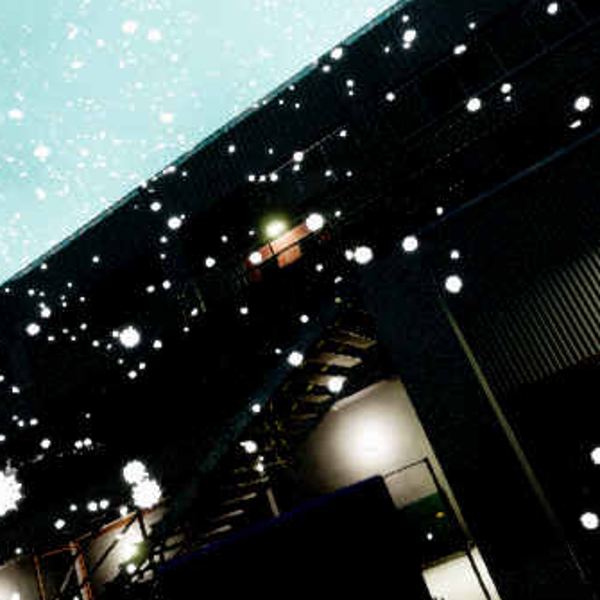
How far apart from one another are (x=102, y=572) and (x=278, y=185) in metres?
14.4

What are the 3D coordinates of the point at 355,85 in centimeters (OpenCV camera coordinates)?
(173, -672, 1804)

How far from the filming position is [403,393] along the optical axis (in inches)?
629

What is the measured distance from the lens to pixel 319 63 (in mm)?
18809

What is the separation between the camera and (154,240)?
20.5 meters

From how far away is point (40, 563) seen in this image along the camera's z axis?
20.6 m

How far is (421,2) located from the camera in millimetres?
17758

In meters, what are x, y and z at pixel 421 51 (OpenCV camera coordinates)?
(3.69, -7.55, 17.49)

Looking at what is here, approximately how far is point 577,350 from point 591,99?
741cm

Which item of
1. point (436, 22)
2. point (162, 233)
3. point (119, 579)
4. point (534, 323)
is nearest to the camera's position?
point (534, 323)

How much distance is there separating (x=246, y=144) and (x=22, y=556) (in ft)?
53.5

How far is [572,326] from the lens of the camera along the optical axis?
23.5 ft

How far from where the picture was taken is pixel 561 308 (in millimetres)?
7242

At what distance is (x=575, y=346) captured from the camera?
23.3 ft

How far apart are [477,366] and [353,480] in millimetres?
9788

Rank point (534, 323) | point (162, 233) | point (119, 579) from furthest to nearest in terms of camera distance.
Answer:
point (162, 233) > point (119, 579) > point (534, 323)

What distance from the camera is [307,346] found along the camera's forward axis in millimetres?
8862

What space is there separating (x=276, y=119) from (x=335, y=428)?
10.4 meters

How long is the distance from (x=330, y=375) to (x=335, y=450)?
6.69m

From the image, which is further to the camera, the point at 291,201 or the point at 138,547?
the point at 291,201

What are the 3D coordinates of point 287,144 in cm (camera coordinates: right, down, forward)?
(-42, -515, 1903)

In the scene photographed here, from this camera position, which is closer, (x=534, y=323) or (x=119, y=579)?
(x=534, y=323)
